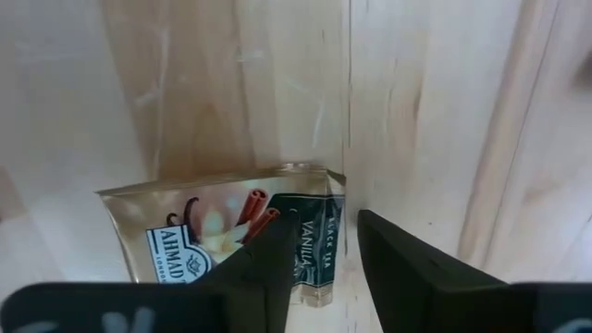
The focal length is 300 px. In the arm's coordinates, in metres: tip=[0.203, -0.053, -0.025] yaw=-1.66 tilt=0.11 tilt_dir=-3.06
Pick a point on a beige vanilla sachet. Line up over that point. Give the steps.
Beige vanilla sachet: at (231, 235)
Going straight down, the gripper lands at: (325, 218)
Gap right in the picture: about -0.030 m
Gap up in the picture: about 0.009 m (measured in the arm's xy plane; from this camera angle, the point appears below the landing spot)
Picture right, in the arm's axes = (cos(yaw), sin(yaw)) = (cos(-1.66), sin(-1.66)) = (-0.089, -0.996)
Picture up, in the arm's axes = (-sin(yaw), cos(yaw)) = (0.996, -0.089)
Move = gap right * picture right + gap up * picture up = -0.030 * (-0.089, -0.996) + 0.009 * (0.996, -0.089) = (0.012, 0.029) m
Target = tip + move = (0.203, -0.053) + (0.012, 0.029) = (0.215, -0.024) m
Distance to move = sqrt(0.012^2 + 0.029^2) = 0.031 m
Lined up to begin with (within 0.02 m)? 0.031 >= 0.02, so no
